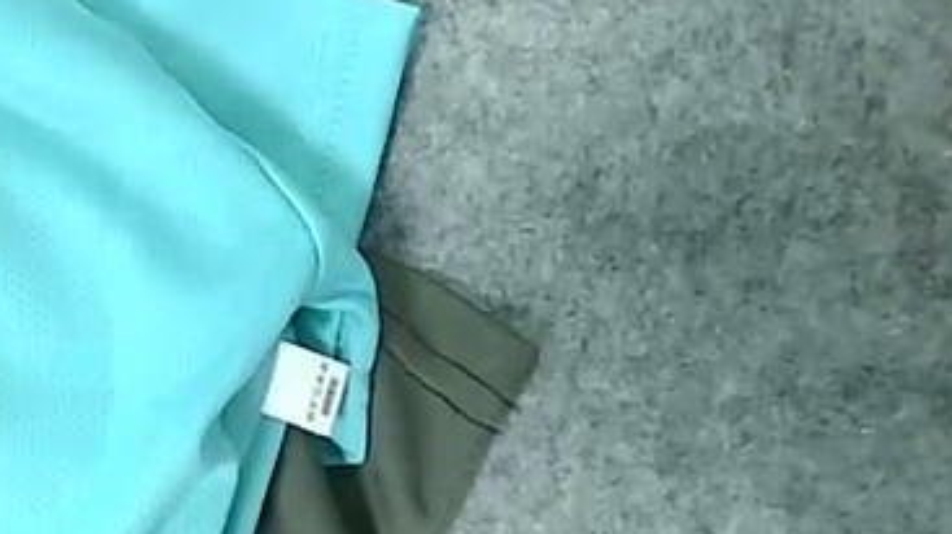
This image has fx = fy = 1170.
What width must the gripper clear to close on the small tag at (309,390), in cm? 1.3 centimetres
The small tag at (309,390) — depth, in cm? 19.8 centimetres
